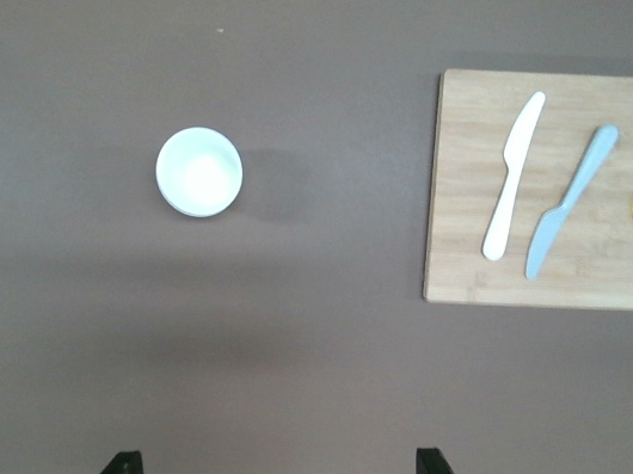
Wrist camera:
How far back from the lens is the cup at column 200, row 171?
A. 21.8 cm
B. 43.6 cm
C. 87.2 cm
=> B.
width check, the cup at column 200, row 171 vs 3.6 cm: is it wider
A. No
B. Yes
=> B.
